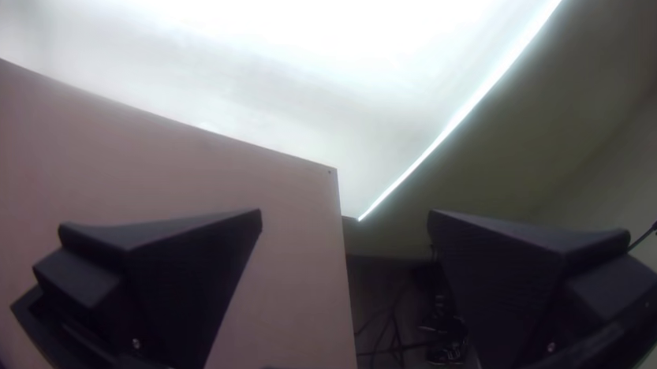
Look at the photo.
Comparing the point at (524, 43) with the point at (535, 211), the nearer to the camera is the point at (524, 43).
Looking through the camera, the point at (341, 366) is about 383 millimetres away.
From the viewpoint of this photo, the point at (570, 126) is 682 millimetres away.
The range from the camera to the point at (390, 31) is 490 millimetres.
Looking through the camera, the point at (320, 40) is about 507 millimetres away.
